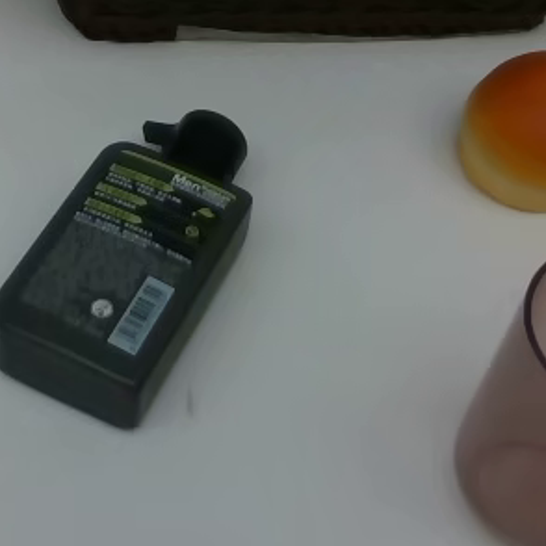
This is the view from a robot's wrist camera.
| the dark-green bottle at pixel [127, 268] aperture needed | 2.6 inches |
